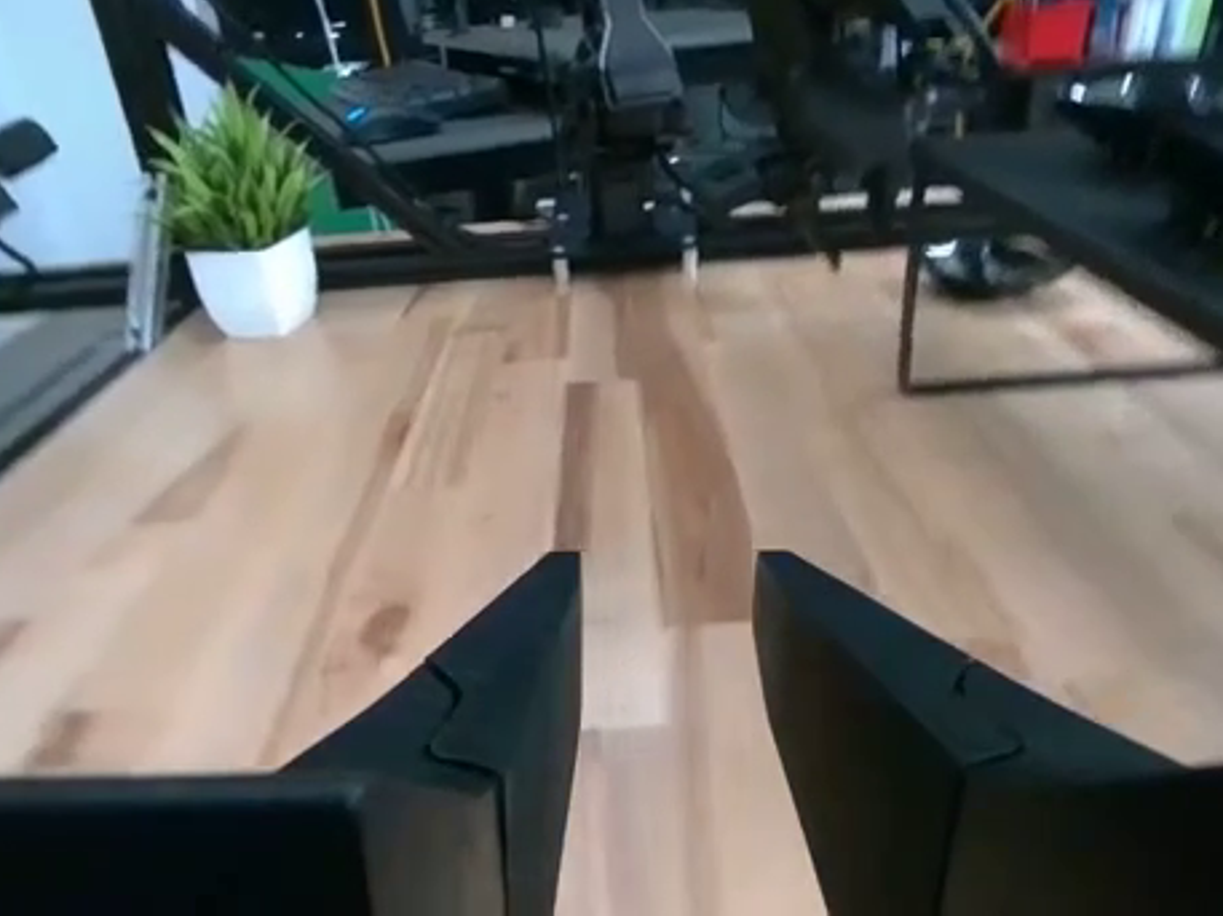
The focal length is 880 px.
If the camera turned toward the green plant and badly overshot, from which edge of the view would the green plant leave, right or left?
right
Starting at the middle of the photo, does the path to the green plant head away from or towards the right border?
away from
